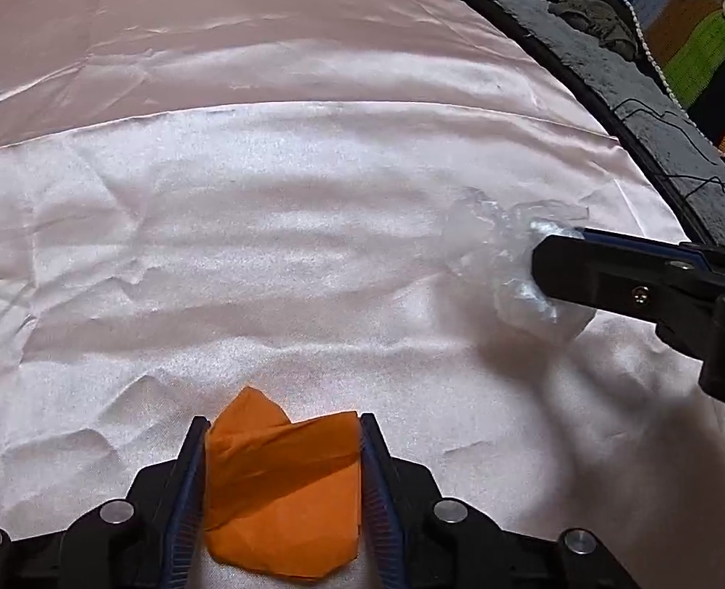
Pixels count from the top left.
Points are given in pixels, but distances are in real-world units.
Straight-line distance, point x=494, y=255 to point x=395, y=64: 7.1 in.
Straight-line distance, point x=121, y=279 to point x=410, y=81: 7.9 in.
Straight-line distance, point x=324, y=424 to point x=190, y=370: 2.0 in.
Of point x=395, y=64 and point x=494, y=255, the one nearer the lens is point x=494, y=255.
